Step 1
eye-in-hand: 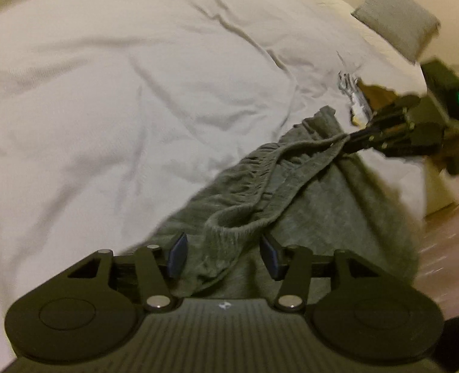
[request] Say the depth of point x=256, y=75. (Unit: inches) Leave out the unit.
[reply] 14.4
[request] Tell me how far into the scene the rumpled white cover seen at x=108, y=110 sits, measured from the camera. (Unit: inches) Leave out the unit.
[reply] 9.1
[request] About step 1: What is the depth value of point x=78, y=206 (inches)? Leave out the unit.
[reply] 6.8
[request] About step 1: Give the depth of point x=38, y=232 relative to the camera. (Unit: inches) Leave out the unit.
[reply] 5.7
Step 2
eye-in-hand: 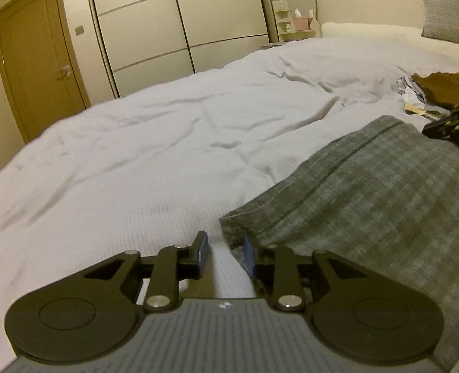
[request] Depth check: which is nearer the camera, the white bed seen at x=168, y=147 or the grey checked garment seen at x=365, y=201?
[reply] grey checked garment
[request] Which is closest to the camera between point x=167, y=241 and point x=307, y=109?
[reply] point x=167, y=241
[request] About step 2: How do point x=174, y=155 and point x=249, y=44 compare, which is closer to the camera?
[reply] point x=174, y=155
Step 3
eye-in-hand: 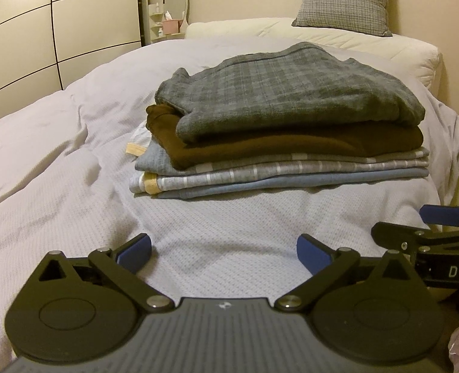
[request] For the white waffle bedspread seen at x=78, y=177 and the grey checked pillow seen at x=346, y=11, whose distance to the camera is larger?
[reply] grey checked pillow
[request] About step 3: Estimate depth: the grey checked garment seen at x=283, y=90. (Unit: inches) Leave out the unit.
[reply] 7.4
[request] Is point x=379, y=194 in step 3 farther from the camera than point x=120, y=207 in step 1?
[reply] No
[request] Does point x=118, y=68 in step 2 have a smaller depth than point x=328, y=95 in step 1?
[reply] No
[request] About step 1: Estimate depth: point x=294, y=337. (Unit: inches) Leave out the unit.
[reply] 1.9
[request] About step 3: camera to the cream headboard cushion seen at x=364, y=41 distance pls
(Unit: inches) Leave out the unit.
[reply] 22.4
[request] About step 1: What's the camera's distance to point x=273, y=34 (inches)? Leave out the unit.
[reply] 18.2
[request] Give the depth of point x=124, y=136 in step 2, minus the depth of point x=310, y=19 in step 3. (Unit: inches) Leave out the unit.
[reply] -7.5
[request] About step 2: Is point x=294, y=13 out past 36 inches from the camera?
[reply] Yes
